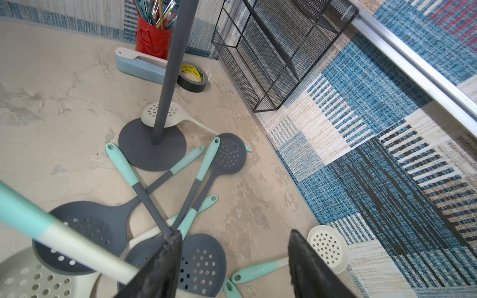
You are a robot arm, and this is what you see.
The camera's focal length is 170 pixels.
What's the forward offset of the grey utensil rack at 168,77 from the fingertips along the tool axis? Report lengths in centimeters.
21.4
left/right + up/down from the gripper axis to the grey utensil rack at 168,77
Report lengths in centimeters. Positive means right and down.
(-10.7, -6.2)
